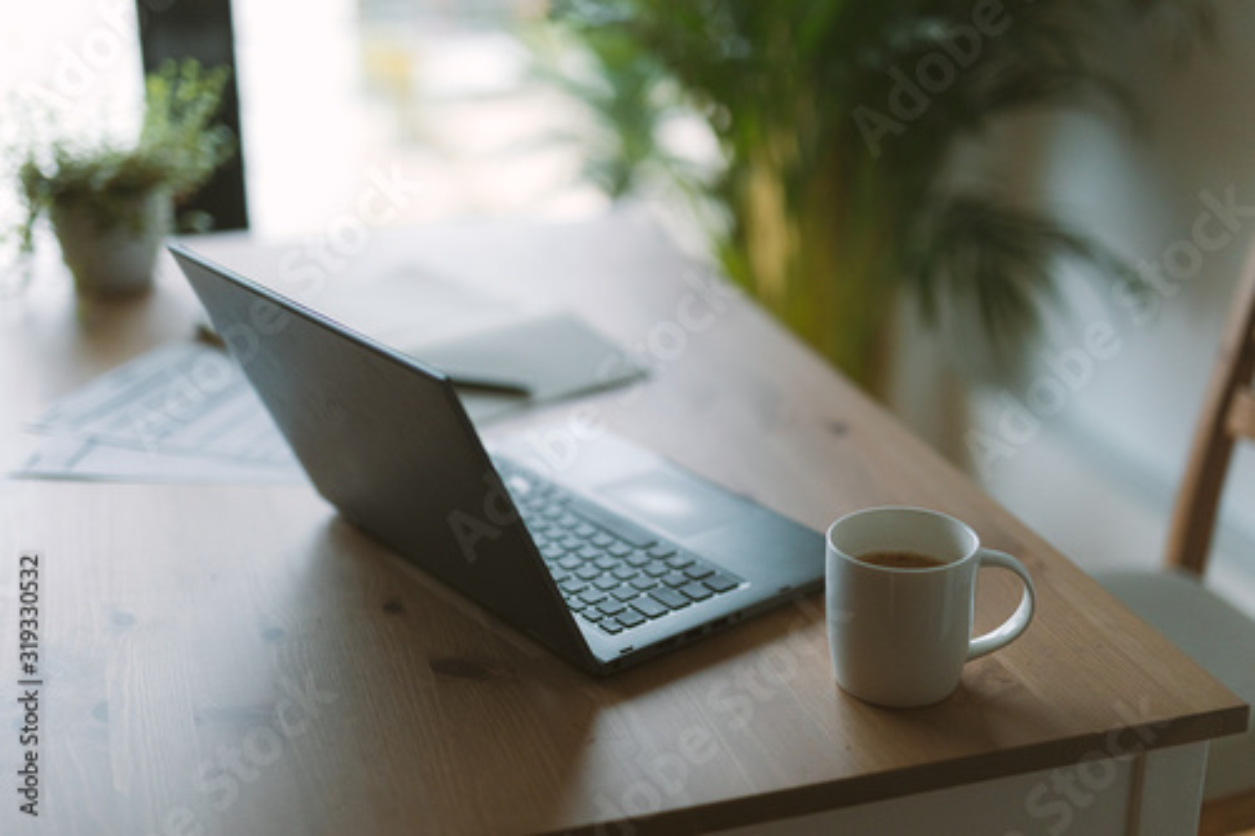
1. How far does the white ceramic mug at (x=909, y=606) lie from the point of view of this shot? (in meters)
1.159 meters
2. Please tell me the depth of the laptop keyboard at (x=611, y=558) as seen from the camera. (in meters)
1.332 meters
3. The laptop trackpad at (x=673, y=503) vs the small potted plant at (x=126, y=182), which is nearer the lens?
The laptop trackpad
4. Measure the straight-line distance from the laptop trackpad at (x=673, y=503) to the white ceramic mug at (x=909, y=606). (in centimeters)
28.6 centimeters
